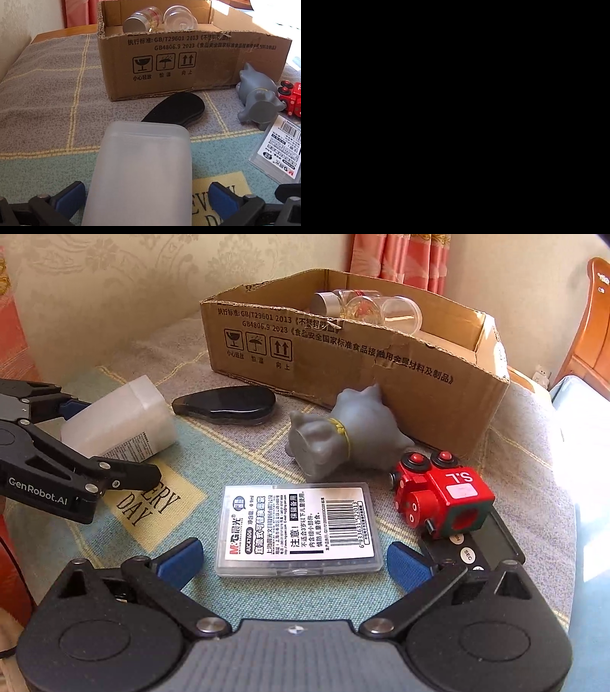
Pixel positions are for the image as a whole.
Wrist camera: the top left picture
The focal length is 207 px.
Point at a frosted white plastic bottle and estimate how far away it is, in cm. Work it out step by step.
Location: (141, 182)
Opposite edges: (92, 179), (192, 183)
Size in pixels = sqrt((192 - 92)^2 + (183 - 179)^2) = 100 px
True size ≈ 6.0 cm
Distance = focal length * true size / size in pixels = 207 * 6.0 / 100 = 12.4 cm
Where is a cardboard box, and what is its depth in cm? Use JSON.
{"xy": [194, 65], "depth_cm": 21.5}
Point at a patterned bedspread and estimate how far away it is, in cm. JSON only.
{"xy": [25, 104], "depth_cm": 21.6}
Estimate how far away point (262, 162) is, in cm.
16.9
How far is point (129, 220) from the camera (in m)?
0.103
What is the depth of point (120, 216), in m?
0.104
